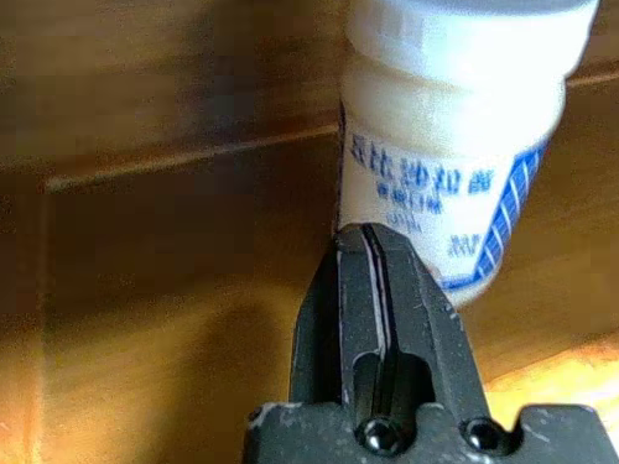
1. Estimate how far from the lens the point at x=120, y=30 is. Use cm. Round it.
17 centimeters, roughly.
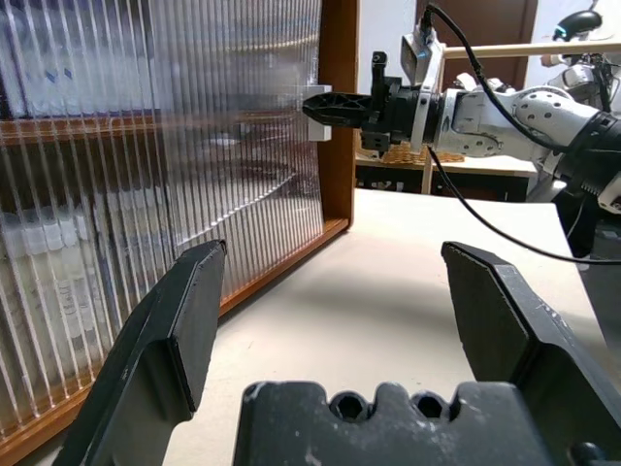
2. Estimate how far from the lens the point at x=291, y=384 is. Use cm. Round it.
6 centimeters, roughly.
